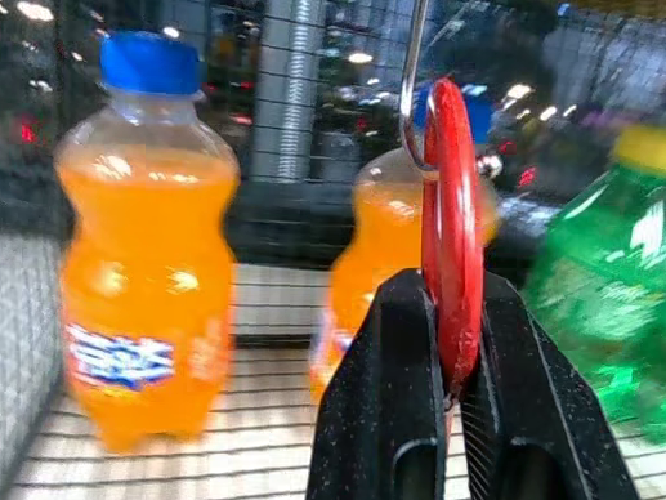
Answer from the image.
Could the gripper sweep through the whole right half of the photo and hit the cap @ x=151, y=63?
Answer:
no
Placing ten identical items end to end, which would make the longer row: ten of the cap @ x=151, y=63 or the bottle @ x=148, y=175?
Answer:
the bottle
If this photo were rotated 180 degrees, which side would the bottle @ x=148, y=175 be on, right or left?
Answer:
right
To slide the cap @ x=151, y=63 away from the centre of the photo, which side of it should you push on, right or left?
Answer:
right
